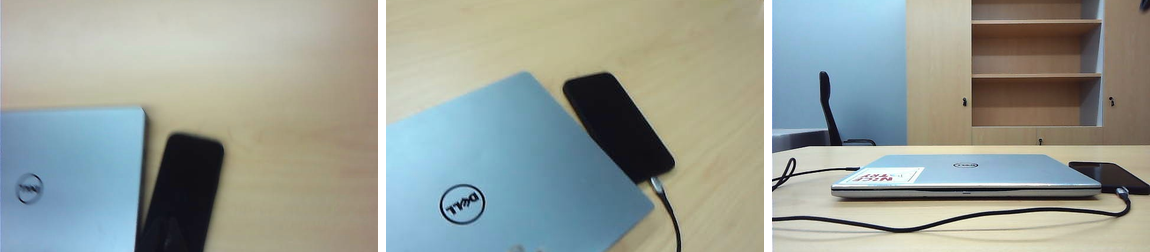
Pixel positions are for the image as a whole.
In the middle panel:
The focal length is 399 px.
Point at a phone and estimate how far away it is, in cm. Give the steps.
Position in the image: (619, 126)
Endpoints: (581, 76), (653, 177)
Apparent span = √((653 − 581)² + (177 − 76)²) = 124 px
True span ≈ 16.2 cm
Depth = focal length × true span / apparent span = 399 × 16.2 / 124 = 52.1 cm
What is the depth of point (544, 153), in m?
0.428
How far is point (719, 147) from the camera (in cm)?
52.9
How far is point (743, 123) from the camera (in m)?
0.573
